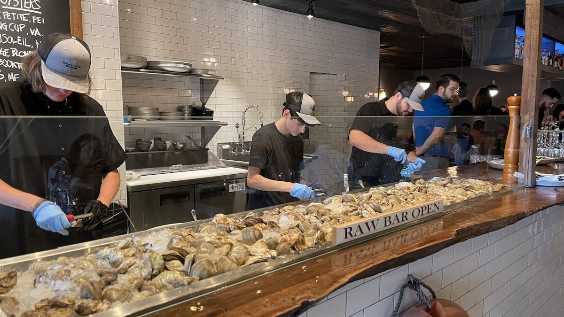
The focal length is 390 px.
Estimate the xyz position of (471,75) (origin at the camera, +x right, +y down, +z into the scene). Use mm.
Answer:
(5316, -2338, 10992)

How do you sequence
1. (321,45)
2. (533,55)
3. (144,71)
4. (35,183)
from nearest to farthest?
(35,183) → (533,55) → (144,71) → (321,45)

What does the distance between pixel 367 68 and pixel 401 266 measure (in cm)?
601

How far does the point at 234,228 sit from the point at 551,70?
7.16 metres

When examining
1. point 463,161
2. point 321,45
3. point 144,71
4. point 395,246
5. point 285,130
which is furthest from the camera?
point 321,45

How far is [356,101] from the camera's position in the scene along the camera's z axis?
22.2 ft

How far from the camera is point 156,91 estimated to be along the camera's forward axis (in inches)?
178

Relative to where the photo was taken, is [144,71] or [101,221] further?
[144,71]

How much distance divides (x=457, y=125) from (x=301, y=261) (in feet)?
5.99

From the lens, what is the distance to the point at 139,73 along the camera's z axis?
400cm

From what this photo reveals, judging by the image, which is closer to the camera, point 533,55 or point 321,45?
point 533,55

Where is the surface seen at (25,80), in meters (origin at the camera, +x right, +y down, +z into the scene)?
(-1.00, -0.31, 1.52)

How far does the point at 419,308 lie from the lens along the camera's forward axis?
1.26 meters

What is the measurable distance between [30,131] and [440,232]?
1363 mm

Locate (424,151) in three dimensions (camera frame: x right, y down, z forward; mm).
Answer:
(872, -40, 2398)

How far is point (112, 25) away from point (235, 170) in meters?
1.99

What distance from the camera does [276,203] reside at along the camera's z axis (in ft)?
5.53

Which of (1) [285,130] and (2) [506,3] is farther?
(2) [506,3]

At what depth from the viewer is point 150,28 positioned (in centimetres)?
441

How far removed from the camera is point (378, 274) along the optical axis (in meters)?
1.23

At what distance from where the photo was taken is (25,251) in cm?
110

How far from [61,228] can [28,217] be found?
0.09m

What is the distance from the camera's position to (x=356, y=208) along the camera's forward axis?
149 centimetres
